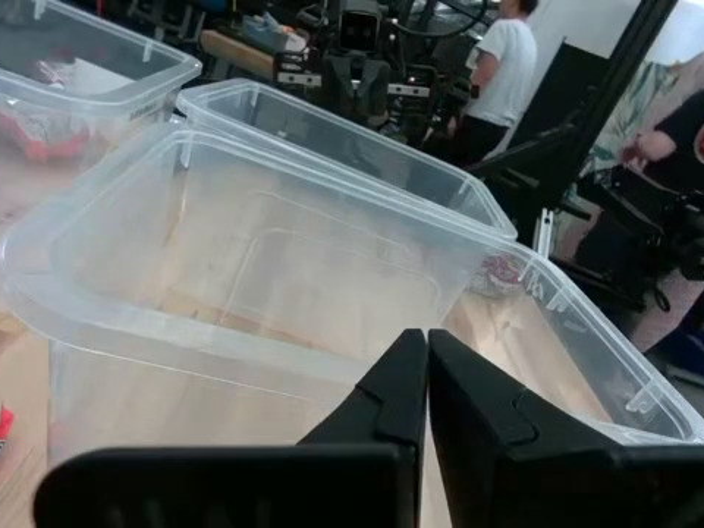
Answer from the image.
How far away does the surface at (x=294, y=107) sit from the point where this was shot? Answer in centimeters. Approx. 47.0 centimeters.
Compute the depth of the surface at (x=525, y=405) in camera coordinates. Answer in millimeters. Approx. 67 millimeters.
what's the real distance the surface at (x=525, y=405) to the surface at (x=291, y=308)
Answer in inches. Approx. 12.5 inches.
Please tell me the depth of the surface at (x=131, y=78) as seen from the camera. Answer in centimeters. Approx. 45.9 centimeters.
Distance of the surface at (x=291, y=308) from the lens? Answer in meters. Approx. 0.376 meters.
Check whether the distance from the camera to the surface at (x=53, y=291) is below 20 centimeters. Yes.
